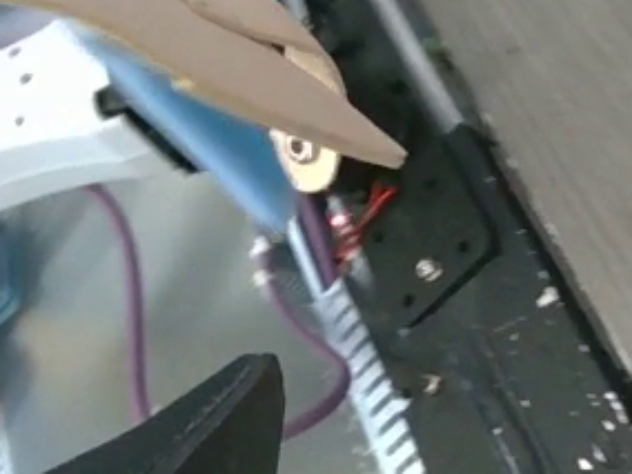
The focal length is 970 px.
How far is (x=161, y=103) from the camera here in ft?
1.255

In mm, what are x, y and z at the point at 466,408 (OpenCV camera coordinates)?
(67, 76, 422)

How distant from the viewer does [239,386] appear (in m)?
0.132

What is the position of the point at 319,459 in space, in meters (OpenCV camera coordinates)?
(0.003, 0.113, 0.491)

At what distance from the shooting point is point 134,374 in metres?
0.644

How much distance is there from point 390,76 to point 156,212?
22.7 cm

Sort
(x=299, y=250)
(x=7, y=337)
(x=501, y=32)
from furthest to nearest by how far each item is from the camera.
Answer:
(x=7, y=337)
(x=299, y=250)
(x=501, y=32)

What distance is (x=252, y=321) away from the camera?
556 mm

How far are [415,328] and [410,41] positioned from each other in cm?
14.8

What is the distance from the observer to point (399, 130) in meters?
0.474

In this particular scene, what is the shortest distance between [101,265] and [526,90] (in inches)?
14.73

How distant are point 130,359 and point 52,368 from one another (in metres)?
0.106

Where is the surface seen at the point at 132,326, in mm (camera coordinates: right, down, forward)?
(-117, 59, 657)

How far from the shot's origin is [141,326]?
647 mm

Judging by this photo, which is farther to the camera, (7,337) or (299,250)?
(7,337)

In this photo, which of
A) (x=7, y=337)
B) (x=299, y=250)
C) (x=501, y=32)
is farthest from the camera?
(x=7, y=337)

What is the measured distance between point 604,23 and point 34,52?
0.778 feet

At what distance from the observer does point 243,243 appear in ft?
1.880

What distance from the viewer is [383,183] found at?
1.559 ft

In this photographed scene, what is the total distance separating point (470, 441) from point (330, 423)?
0.095 meters

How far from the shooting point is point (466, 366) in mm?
426

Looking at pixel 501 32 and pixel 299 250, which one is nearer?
pixel 501 32
